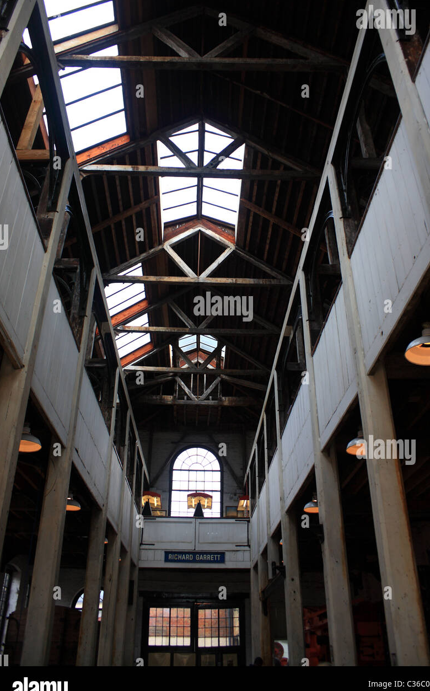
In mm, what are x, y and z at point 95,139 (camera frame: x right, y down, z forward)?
(-3102, -5340, 13594)

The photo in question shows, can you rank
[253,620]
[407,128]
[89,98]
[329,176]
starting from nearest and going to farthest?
[407,128]
[329,176]
[89,98]
[253,620]

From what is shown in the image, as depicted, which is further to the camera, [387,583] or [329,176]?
[329,176]

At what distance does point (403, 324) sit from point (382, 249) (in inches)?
41.9

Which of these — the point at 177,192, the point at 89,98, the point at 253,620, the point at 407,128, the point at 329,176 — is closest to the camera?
the point at 407,128

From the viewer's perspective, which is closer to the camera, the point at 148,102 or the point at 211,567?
the point at 148,102

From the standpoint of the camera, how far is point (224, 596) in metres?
22.9

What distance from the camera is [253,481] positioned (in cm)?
2288

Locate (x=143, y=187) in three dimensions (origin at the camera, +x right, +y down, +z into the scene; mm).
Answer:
(-2103, -4633, 15378)

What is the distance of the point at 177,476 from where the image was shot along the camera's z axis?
27.7 meters

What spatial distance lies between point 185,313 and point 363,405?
16573mm

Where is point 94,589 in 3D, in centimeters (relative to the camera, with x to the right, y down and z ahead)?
(-276, 558, 1230)

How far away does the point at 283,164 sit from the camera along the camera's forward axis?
13889 mm

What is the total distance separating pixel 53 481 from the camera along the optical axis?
9.07 metres

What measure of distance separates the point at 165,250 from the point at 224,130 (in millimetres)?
5121

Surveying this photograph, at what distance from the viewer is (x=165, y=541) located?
2191 cm

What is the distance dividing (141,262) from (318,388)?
1030cm

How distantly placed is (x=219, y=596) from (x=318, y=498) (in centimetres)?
1636

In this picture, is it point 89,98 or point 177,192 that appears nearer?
point 89,98

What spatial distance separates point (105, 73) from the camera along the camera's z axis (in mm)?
11991

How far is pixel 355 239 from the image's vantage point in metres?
7.78

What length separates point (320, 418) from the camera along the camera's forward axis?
30.7ft

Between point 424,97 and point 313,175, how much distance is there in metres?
7.88
